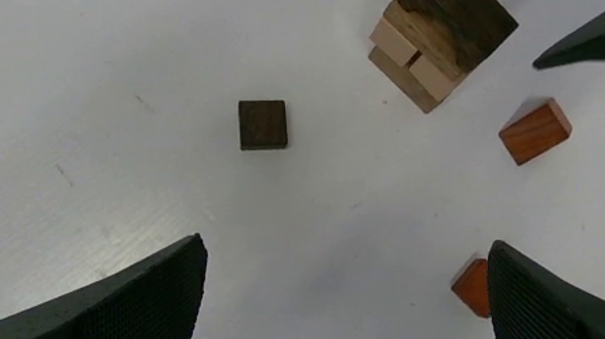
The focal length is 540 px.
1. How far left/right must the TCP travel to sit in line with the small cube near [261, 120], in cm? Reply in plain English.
The left/right displacement of the small cube near [261, 120] relative to the tool tip is 6.3 cm to the left.
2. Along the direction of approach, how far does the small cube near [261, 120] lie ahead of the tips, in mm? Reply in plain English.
The gripper's remaining advance to be level with the small cube near [261, 120] is 172 mm.
